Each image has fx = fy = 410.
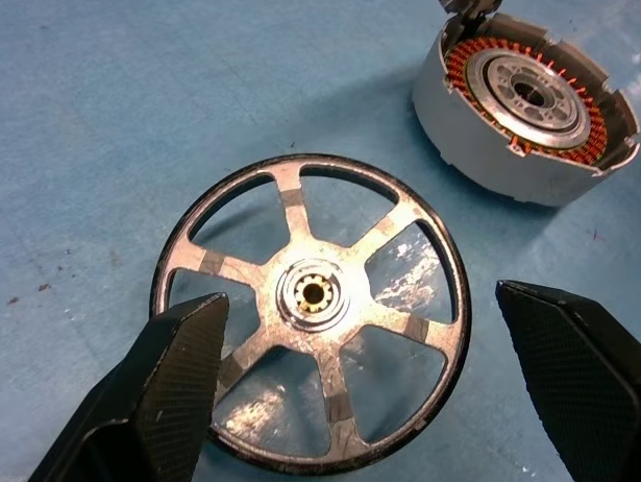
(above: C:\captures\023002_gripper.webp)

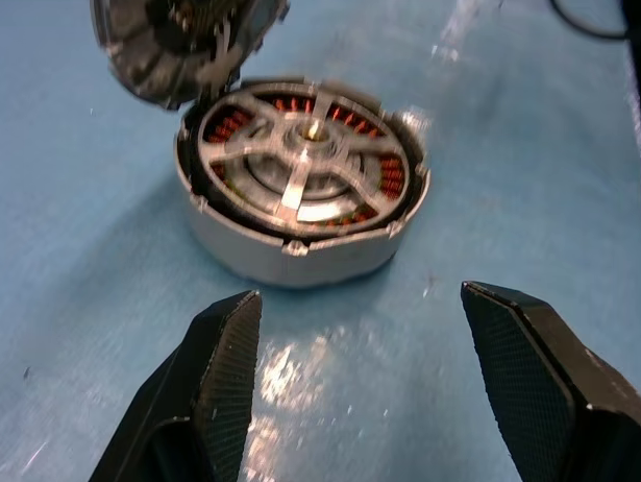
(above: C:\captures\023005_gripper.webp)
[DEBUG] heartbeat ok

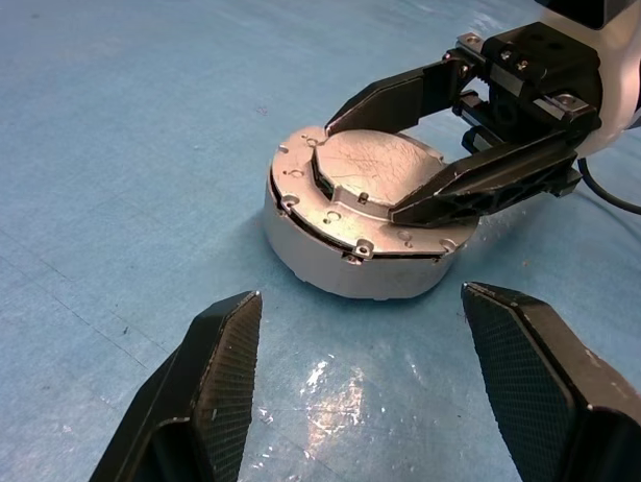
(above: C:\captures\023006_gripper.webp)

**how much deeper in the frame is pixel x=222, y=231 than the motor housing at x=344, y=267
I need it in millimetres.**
Roughly 40 mm

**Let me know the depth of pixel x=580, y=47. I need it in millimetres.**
Roughly 158 mm

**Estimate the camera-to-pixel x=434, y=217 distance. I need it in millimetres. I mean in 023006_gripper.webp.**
Roughly 153 mm

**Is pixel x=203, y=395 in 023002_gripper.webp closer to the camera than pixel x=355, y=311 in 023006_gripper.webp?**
Yes

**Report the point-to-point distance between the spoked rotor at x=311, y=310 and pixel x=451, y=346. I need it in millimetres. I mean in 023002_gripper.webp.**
Roughly 37 mm

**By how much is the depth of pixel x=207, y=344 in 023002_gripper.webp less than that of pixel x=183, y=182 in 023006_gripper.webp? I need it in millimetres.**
125 mm

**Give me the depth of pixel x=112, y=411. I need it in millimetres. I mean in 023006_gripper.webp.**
Roughly 135 mm

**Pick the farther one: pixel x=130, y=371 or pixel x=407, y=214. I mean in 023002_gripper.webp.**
Pixel x=407, y=214

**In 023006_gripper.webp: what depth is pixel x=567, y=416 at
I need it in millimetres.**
Roughly 62 mm

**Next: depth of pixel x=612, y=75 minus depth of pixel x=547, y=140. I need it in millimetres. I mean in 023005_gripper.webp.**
Roughly 71 mm

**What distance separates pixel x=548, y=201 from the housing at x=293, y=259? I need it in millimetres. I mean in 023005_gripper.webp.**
Roughly 153 mm

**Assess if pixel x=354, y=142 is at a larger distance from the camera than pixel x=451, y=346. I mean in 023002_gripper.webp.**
Yes

